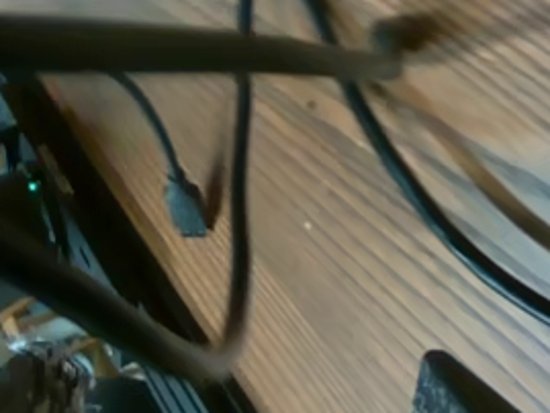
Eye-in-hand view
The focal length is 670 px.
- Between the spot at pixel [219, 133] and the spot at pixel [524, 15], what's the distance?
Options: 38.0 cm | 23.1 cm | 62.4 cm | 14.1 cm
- 14.1 cm
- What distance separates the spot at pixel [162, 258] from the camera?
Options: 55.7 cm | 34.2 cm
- 34.2 cm
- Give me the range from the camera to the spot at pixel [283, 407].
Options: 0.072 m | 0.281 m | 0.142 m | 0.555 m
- 0.281 m
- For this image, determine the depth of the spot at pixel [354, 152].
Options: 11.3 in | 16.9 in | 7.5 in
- 7.5 in
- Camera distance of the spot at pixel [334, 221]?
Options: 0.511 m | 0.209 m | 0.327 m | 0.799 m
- 0.209 m
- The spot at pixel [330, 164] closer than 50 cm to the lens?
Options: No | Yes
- Yes
